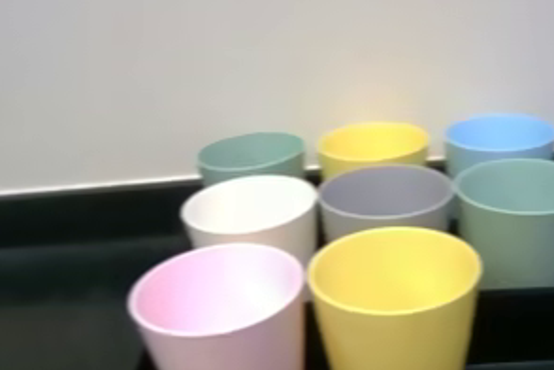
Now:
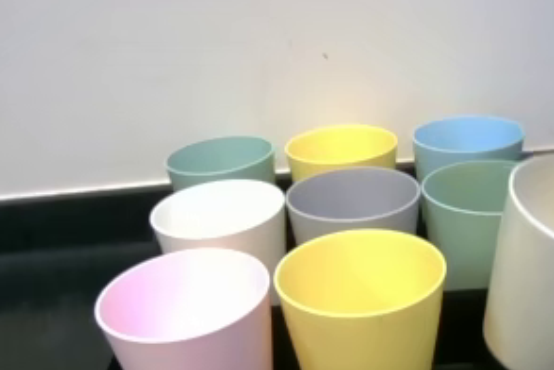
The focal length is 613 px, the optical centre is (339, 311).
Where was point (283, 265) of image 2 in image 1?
[317, 261]
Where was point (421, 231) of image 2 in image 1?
[453, 229]
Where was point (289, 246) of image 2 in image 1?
[320, 242]
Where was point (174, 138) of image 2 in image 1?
[202, 134]
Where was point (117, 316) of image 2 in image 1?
[151, 309]
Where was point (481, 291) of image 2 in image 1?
[514, 291]
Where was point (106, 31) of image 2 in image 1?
[140, 26]
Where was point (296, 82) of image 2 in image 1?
[328, 78]
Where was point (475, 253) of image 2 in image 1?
[509, 253]
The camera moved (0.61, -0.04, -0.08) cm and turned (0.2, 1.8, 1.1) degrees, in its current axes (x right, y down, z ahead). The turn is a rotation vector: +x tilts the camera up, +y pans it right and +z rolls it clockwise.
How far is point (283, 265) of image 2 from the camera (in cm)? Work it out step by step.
Same point in image 1: (317, 261)
Lens distortion: small
Without the rotation = (317, 261) rotated by (-0.2, -1.8, -1.1) degrees = (297, 264)
Shift in x = 297 − 283 = 14 px
Pixels from centre = 297 − 339 = -42 px
Depth = (focal length × move right − pixels from centre × move ahead) ÷ shift = (613 × 0.61 − (-42) × (-0.08)) ÷ 14 = (373.93 − 3.36) ÷ 14 = 370.57 ÷ 14 = 26.5 cm
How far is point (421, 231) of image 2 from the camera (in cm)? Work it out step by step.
Same point in image 1: (453, 229)
Lens distortion: small
Without the rotation = (453, 229) rotated by (-0.2, -1.8, -1.1) degrees = (432, 230)
Shift in x = 432 − 421 = 11 px
Pixels from centre = 432 − 339 = 93 px
Depth = (focal length × move right − pixels from centre × move ahead) ÷ shift = (613 × 0.61 − 93 × (-0.08)) ÷ 11 = (373.93 − (-7.44)) ÷ 11 = 381.37 ÷ 11 = 34.7 cm
